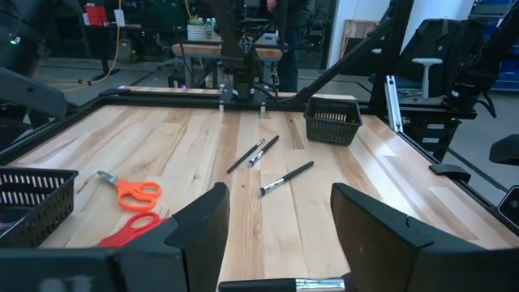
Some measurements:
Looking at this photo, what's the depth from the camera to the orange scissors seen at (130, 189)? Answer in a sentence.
The photo places the orange scissors seen at (130, 189) at a depth of 36.6 centimetres.
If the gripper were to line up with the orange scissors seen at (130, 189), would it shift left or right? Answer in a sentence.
Horizontally, the orange scissors seen at (130, 189) are offset from the gripper to the left.
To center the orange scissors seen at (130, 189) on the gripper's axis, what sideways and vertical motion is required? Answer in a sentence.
In gripper coordinates, pointing the fingers straight at the orange scissors seen at (130, 189) calls for a shift of 19.4 centimetres left and 12.4 centimetres down.
